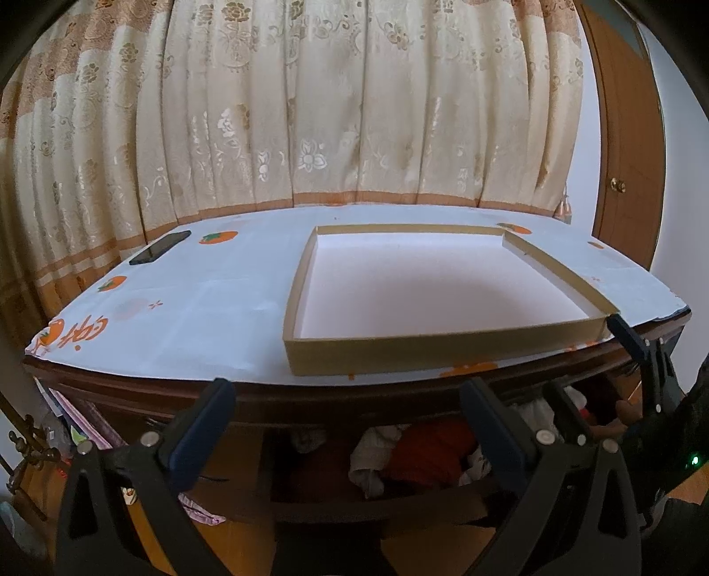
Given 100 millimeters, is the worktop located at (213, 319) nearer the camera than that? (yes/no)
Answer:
no
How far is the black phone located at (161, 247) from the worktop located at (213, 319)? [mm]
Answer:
349 millimeters
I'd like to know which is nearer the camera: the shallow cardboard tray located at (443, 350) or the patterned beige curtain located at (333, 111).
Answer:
the shallow cardboard tray
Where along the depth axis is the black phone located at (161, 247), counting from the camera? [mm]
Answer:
440 millimeters
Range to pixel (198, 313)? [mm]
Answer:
239 millimeters
